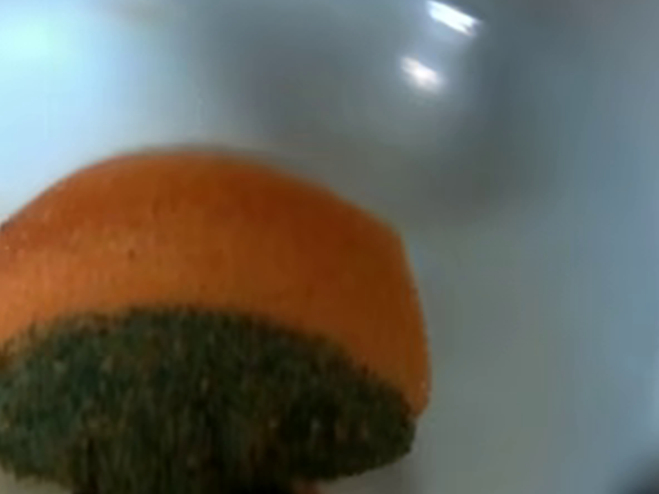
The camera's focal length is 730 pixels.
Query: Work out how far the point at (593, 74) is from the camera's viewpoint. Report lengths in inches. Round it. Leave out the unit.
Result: 5
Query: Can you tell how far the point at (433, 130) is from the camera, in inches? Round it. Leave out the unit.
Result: 4
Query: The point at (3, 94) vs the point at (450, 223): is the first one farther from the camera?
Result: no
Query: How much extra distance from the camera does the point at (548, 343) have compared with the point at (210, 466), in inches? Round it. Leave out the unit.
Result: 2
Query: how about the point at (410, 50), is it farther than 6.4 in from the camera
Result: no
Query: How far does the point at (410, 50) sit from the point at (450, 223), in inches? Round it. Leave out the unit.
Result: 1
